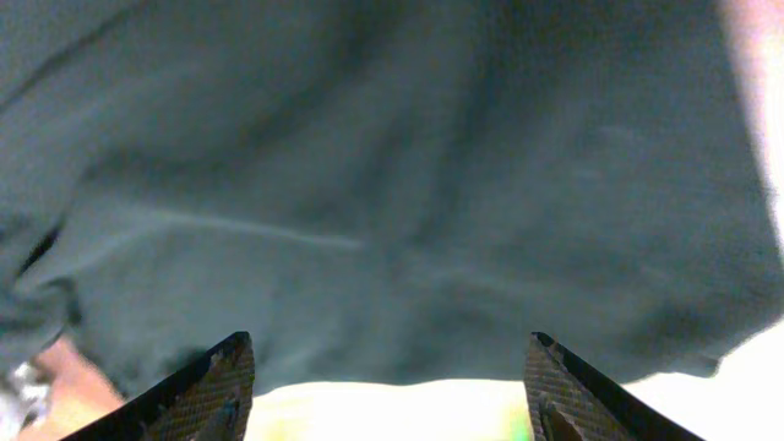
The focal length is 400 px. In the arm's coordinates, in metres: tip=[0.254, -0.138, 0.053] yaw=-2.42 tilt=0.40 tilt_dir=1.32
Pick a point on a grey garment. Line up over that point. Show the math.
Grey garment: at (387, 183)
Where the gripper would land: (449, 208)
Error right in the picture ≈ -0.024 m
Error up in the picture ≈ 0.006 m
Picture right, in the arm's axes = (cos(yaw), sin(yaw)) = (cos(-2.42), sin(-2.42)) = (-0.751, -0.661)
Picture up, in the arm's axes = (-sin(yaw), cos(yaw)) = (0.661, -0.751)
Move = error right × picture right + error up × picture up = -0.024 × (-0.751, -0.661) + 0.006 × (0.661, -0.751) = (0.022, 0.011) m
Target = tip + move = (0.254, -0.138) + (0.022, 0.011) = (0.276, -0.127) m
Length of the move = √(0.022² + 0.011²) = 0.025 m
Lined up to begin with (within 0.02 m)? 0.025 ≥ 0.02, so no
